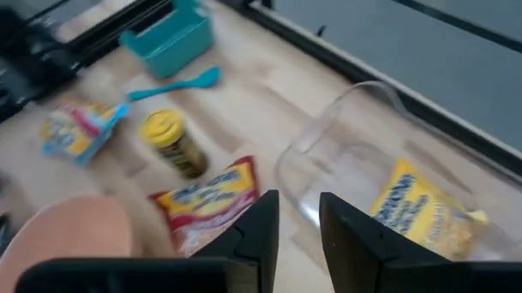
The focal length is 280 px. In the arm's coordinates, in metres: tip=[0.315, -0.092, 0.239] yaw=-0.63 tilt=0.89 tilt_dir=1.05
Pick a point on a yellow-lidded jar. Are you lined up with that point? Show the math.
Yellow-lidded jar: at (165, 133)
Where the gripper would land if lowered vertically: (311, 277)
Gap right in the image ≈ -0.154 m
Gap up in the image ≈ 0.141 m
Image right, in the arm's axes = (cos(yaw), sin(yaw)) = (cos(-0.63), sin(-0.63)) = (0.808, -0.589)
Image up, in the arm's axes = (-sin(yaw), cos(yaw)) = (0.589, 0.808)
Move = gap right × image right + gap up × image up = -0.154 × (0.808, -0.589) + 0.141 × (0.589, 0.808) = (-0.041, 0.205) m
Goal = tip + move = (0.315, -0.092) + (-0.041, 0.205) = (0.274, 0.113) m
Distance to move = √((-0.041)² + 0.205²) = 0.209 m
Lined up (within 0.02 m)? 0.209 ≥ 0.02, so no
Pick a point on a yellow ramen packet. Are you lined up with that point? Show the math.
Yellow ramen packet: at (414, 208)
Where the gripper would land if lowered vertically: (311, 277)
Gap right in the image ≈ 0.114 m
Gap up in the image ≈ 0.059 m
Image right, in the arm's axes = (cos(yaw), sin(yaw)) = (cos(-0.63), sin(-0.63)) = (0.808, -0.589)
Image up, in the arm's axes = (-sin(yaw), cos(yaw)) = (0.589, 0.808)
Move = gap right × image right + gap up × image up = 0.114 × (0.808, -0.589) + 0.059 × (0.589, 0.808) = (0.127, -0.019) m
Goal = tip + move = (0.315, -0.092) + (0.127, -0.019) = (0.442, -0.111) m
Distance to move = √(0.127² + (-0.019)²) = 0.128 m
Lined up (within 0.02 m)? 0.128 ≥ 0.02, so no
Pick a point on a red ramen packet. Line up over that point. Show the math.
Red ramen packet: at (202, 208)
Where the gripper would land if lowered vertically: (311, 277)
Gap right in the image ≈ -0.119 m
Gap up in the image ≈ 0.069 m
Image right, in the arm's axes = (cos(yaw), sin(yaw)) = (cos(-0.63), sin(-0.63)) = (0.808, -0.589)
Image up, in the arm's axes = (-sin(yaw), cos(yaw)) = (0.589, 0.808)
Move = gap right × image right + gap up × image up = -0.119 × (0.808, -0.589) + 0.069 × (0.589, 0.808) = (-0.056, 0.126) m
Goal = tip + move = (0.315, -0.092) + (-0.056, 0.126) = (0.259, 0.034) m
Distance to move = √((-0.056)² + 0.126²) = 0.138 m
Lined up already (within 0.02 m)? 0.138 ≥ 0.02, so no
